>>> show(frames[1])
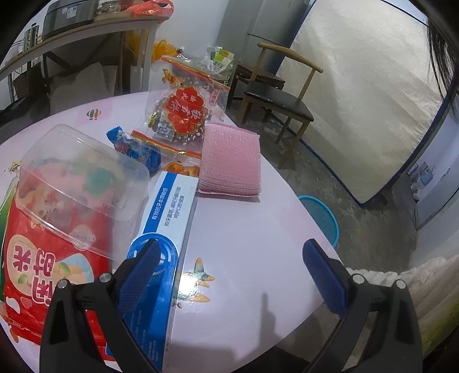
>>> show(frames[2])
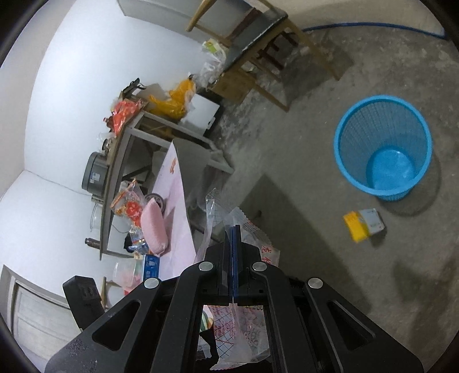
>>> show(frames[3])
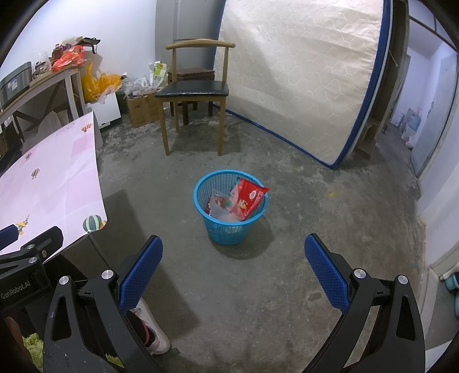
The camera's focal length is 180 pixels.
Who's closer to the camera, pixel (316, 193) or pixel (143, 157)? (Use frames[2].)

Pixel (316, 193).

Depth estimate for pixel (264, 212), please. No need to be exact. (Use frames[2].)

31 inches.

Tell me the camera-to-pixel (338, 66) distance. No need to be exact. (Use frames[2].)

24 inches.

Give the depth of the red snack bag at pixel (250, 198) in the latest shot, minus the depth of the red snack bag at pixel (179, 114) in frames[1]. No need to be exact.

14 inches.

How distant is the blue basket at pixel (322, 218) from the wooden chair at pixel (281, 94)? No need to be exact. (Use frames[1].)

30 inches.

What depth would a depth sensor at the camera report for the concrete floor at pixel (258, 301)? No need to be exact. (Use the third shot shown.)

20 inches.

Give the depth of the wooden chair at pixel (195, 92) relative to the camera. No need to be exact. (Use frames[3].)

31 inches.

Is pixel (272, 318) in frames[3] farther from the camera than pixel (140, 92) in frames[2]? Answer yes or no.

No.

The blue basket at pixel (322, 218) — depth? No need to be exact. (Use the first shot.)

28 inches.

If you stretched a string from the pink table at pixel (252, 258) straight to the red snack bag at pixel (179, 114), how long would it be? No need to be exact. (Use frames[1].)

9 inches.

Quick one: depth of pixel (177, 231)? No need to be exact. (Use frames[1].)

6 inches.

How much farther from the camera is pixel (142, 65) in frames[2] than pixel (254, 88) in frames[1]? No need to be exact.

23 inches.

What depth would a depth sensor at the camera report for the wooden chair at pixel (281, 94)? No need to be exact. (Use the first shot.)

36 inches.

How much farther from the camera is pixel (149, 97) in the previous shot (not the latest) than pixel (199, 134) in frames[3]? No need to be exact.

8 inches.

